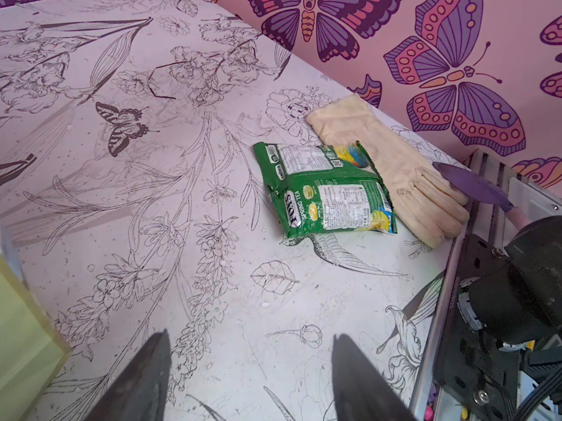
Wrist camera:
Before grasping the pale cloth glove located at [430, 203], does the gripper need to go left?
No
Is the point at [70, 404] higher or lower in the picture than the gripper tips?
In the picture, the point at [70, 404] appears lower than the gripper tips.
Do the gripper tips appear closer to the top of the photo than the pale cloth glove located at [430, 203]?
No.
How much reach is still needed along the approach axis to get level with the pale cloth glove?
The pale cloth glove is 0.288 m ahead.
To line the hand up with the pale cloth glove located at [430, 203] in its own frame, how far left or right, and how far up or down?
It's 0.243 m right and 0.120 m down in the gripper's frame.
